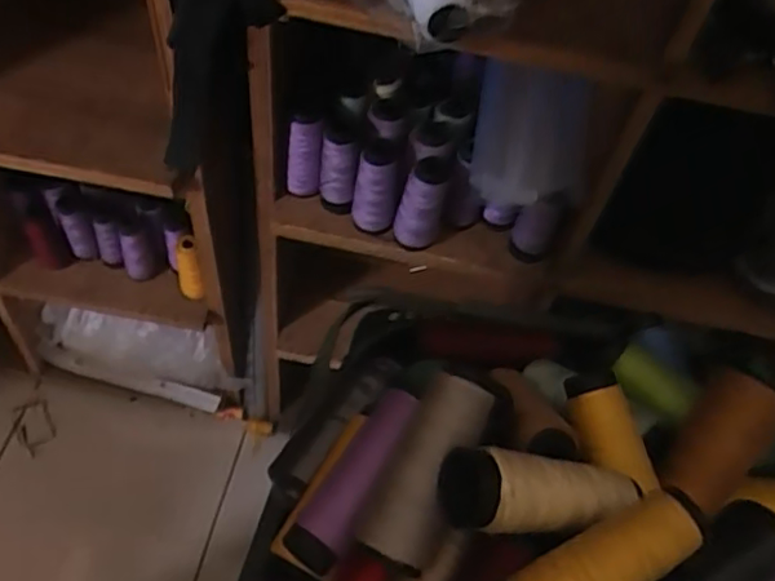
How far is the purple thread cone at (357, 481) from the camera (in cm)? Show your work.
Opposite edges: (408, 392), (301, 562)
Actual size ≈ 11.6 cm
Apparent size = √((408 - 301)² + (562 - 392)²) = 201 px
Focal length ≈ 720 px
Depth = focal length · actual size / apparent size = 720 · 11.6 / 201 = 41.6 cm
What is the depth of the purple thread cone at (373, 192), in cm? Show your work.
Opposite edges: (385, 139), (369, 233)
Actual size ≈ 10.2 cm
Apparent size = √((385 - 369)² + (233 - 139)²) = 95 px
Depth = focal length · actual size / apparent size = 720 · 10.2 / 95 = 77.3 cm
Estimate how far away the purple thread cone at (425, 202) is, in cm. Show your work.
Opposite edges: (434, 156), (412, 249)
Actual size ≈ 10.2 cm
Apparent size = √((434 - 412)² + (249 - 156)²) = 96 px
Depth = focal length · actual size / apparent size = 720 · 10.2 / 96 = 76.5 cm
